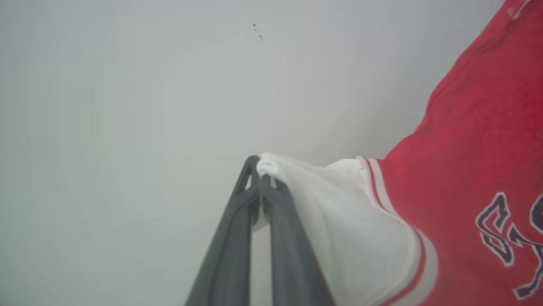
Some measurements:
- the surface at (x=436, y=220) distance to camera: 180 millimeters.
